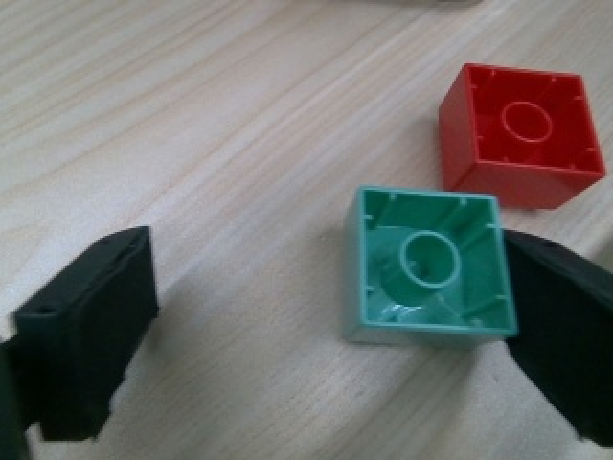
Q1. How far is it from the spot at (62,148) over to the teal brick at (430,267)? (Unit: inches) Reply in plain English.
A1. I get 4.2 inches.

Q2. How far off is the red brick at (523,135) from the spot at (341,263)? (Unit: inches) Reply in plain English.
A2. Close to 2.3 inches.

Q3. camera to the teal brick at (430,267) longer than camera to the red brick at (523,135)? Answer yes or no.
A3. no

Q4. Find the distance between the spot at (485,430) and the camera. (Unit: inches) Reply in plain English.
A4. Around 3.9 inches.

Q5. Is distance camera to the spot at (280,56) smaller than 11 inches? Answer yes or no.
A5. yes

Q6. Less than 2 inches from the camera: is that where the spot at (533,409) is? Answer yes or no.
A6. no

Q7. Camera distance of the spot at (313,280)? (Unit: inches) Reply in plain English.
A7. About 4.3 inches.

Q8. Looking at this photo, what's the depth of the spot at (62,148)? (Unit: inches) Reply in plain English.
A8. About 4.7 inches from the camera.

